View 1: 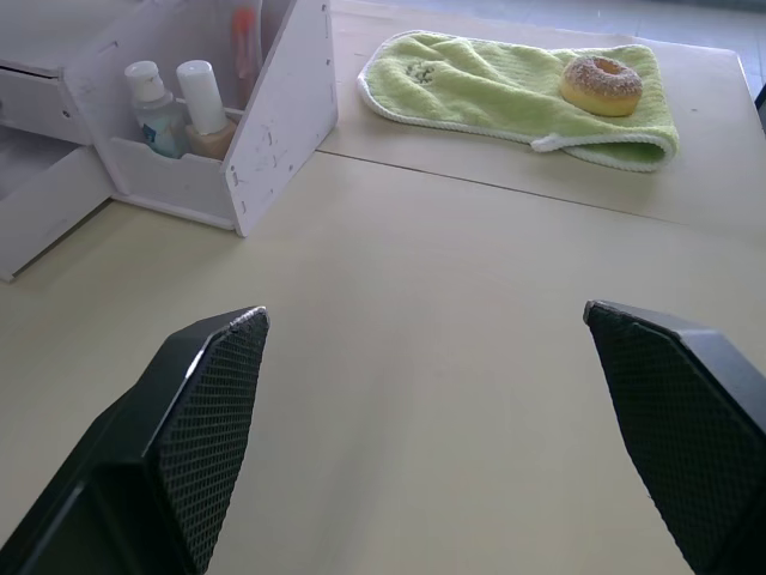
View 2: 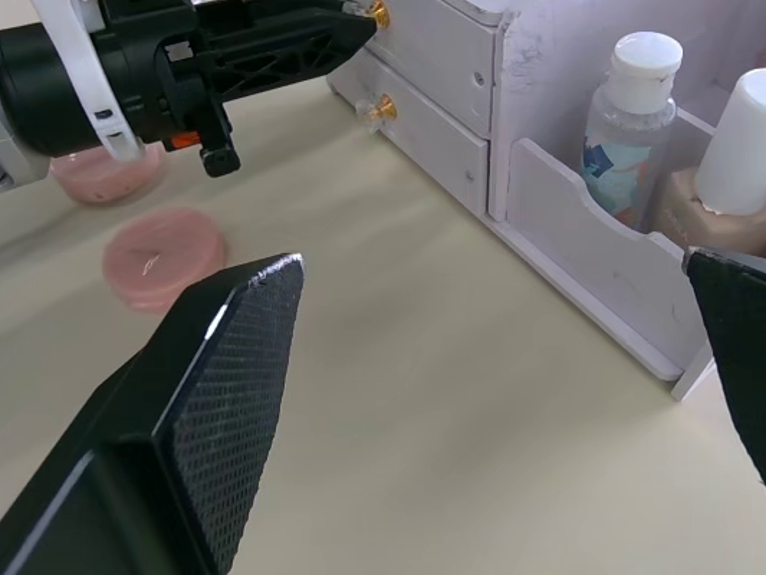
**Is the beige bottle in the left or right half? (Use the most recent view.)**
right

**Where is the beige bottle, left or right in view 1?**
left

